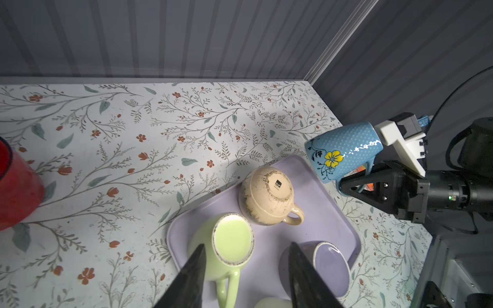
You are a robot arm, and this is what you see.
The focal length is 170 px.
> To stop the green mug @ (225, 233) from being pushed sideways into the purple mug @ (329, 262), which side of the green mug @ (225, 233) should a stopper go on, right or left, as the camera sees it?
Right
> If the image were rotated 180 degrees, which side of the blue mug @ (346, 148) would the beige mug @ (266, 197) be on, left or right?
Right
